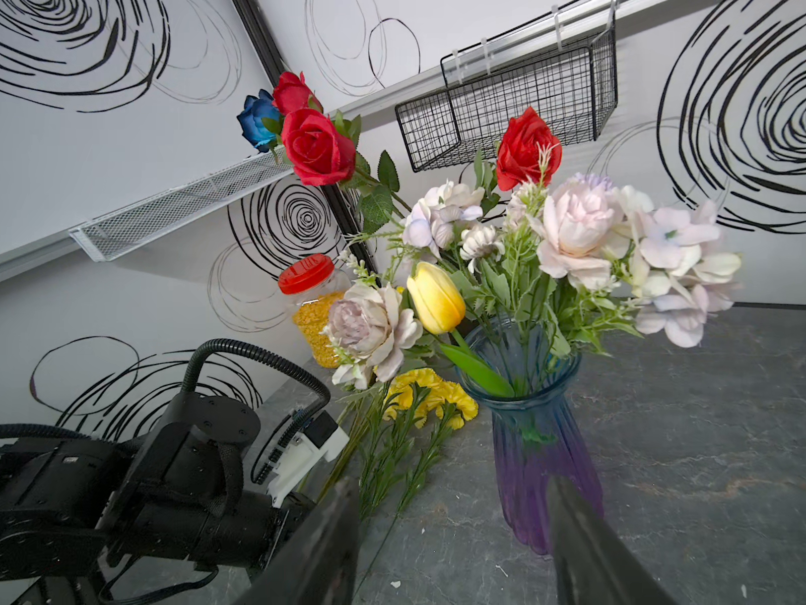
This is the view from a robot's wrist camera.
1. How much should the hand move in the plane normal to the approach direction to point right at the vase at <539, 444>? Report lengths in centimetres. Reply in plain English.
The alignment correction needed for the vase at <539, 444> in gripper coordinates is 6.9 centimetres to the right and 13.4 centimetres down.
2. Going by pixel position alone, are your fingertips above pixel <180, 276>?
No.
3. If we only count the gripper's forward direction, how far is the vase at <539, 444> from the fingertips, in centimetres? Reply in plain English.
Ignoring sideways offset, the vase at <539, 444> is ahead of the fingertips along the tool axis by 13.7 centimetres.
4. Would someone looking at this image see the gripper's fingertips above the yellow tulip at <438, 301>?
No.
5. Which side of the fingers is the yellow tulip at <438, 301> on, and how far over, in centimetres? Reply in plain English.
To line the gripper up with the yellow tulip at <438, 301>, it needs to move 1.1 centimetres to the left.
